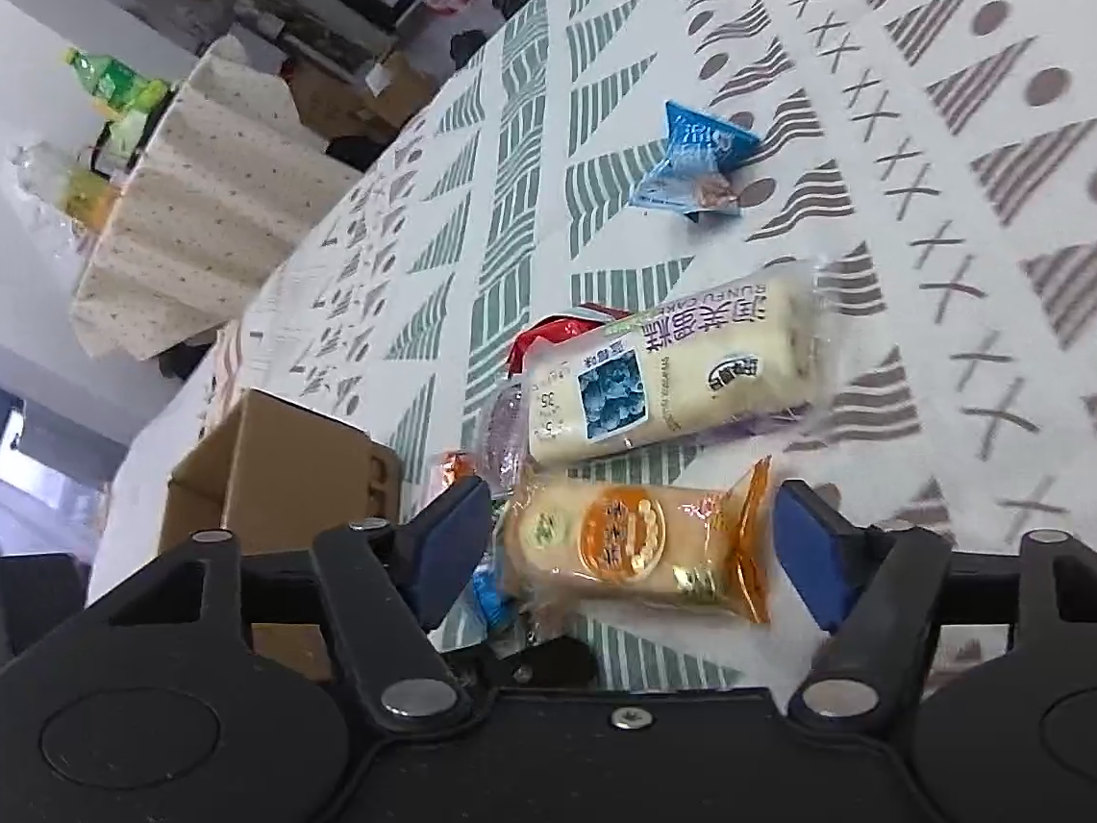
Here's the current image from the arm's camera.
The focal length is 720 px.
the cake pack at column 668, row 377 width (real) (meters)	0.044
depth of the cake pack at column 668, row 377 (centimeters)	23.3
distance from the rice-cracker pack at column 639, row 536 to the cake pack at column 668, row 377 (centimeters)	5.3
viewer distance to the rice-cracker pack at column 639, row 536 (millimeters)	208
